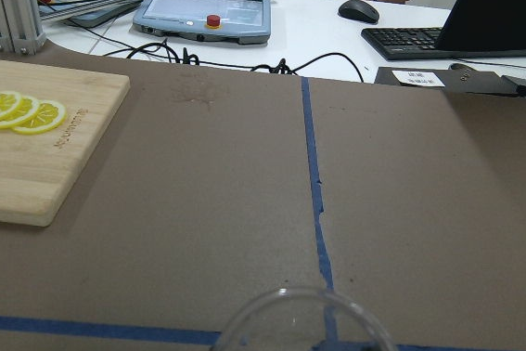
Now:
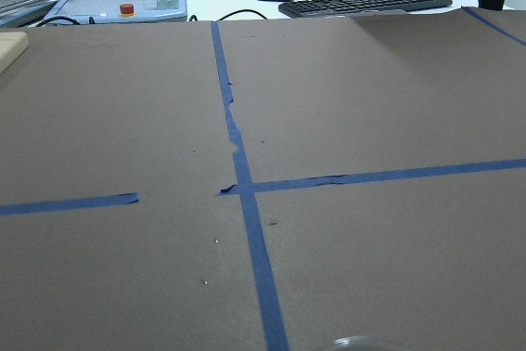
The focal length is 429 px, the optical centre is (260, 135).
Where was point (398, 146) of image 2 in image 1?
[484, 313]
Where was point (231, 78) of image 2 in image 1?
[321, 173]
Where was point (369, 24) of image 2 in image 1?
[463, 109]
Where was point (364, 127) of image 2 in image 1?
[451, 277]
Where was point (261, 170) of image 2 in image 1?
[348, 323]
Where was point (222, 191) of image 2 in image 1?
[312, 348]
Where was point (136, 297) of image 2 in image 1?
out of view
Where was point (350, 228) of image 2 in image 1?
out of view
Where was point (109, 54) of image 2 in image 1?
[205, 114]
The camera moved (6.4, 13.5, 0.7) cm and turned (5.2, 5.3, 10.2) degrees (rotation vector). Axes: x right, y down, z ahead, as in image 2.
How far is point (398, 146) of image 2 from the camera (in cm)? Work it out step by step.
Same point in image 1: (484, 313)
Lens distortion: small
With the camera's turn undone = (484, 313) rotated by (-5.2, -5.3, -10.2) degrees = (474, 311)
Parallax in y = 311 − 146 = 165 px
Pixels from centre = 311 − 135 = 176 px
Depth = (focal length × move down − pixels from centre × move ahead) / parallax = (429 × 13.5 − 176 × 0.7) / 165 = (5791.5 − 123.2) / 165 = 5668.3 / 165 = 34.4 cm
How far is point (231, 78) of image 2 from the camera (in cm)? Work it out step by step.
Same point in image 1: (321, 173)
Lens distortion: small
With the camera's turn undone = (321, 173) rotated by (-5.2, -5.3, -10.2) degrees = (291, 204)
Parallax in y = 204 − 78 = 126 px
Pixels from centre = 204 − 135 = 69 px
Depth = (focal length × move down − pixels from centre × move ahead) / parallax = (429 × 13.5 − 69 × 0.7) / 126 = (5791.5 − 48.3) / 126 = 5743.2 / 126 = 45.6 cm
